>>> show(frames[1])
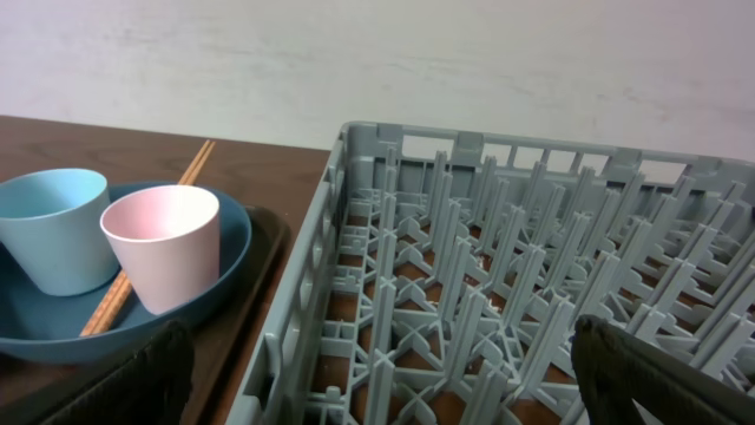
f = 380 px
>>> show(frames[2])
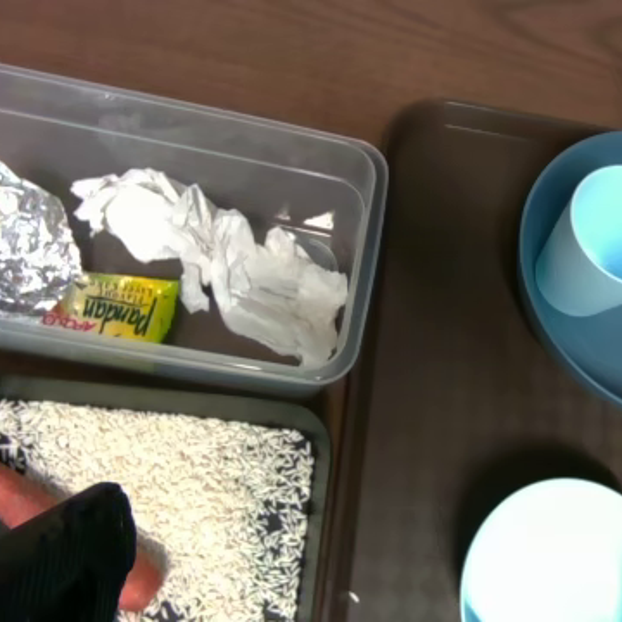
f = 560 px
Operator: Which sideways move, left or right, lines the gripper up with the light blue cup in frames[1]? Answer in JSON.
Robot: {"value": "left"}
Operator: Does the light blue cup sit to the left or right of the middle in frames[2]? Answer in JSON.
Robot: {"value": "right"}
